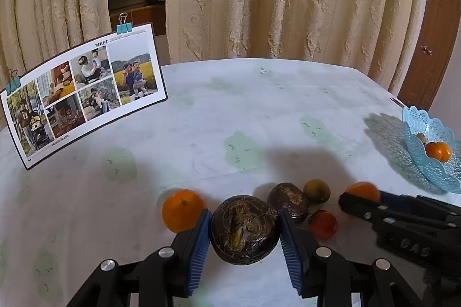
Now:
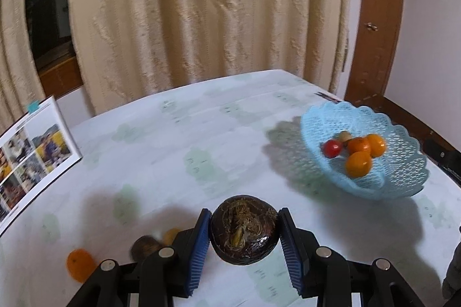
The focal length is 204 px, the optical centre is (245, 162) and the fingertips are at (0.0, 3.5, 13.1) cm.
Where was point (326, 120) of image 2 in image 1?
[411, 121]
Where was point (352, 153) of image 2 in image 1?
[430, 153]
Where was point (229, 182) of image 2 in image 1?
[347, 151]
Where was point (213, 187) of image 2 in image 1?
[335, 152]
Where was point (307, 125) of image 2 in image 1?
[405, 121]
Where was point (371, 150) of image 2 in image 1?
[442, 154]
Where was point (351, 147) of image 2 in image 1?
[429, 148]
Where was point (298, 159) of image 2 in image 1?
[392, 147]
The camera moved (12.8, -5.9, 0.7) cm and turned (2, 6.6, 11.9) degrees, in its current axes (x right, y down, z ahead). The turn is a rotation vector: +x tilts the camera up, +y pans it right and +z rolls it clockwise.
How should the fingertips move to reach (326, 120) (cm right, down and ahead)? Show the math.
Same point in image 1: (411, 121)
Lens distortion: too large to triangulate
Depth by eye ≈ 32.7 cm
Right of the camera ≈ 14.1 cm
Down from the camera ≈ -7.2 cm
Offset = (right, down, depth) − fingertips = (14.1, -7.2, 32.7) − (0.0, 3.5, 13.1) = (14.1, -10.7, 19.6) cm
Between the fingers? no
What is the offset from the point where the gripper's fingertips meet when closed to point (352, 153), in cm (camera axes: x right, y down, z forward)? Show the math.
Same point in image 1: (430, 153)
Lens distortion: too large to triangulate
Depth by eye ≈ 28.2 cm
Right of the camera ≈ 16.6 cm
Down from the camera ≈ -1.3 cm
Offset = (right, down, depth) − fingertips = (16.6, -1.3, 28.2) − (0.0, 3.5, 13.1) = (16.6, -4.8, 15.1) cm
Between the fingers? no
